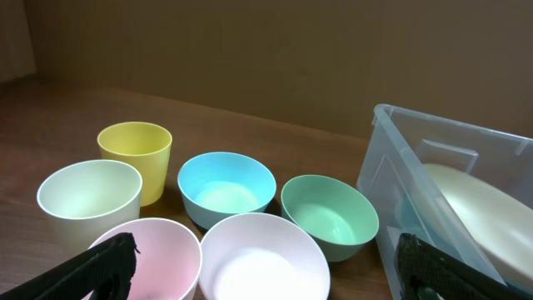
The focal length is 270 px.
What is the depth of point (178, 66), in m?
0.585
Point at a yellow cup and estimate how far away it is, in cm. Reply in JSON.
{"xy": [134, 142], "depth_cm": 33.4}
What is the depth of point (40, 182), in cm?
32.9
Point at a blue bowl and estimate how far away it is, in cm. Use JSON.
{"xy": [226, 182], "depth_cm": 39.0}
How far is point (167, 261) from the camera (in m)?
0.220
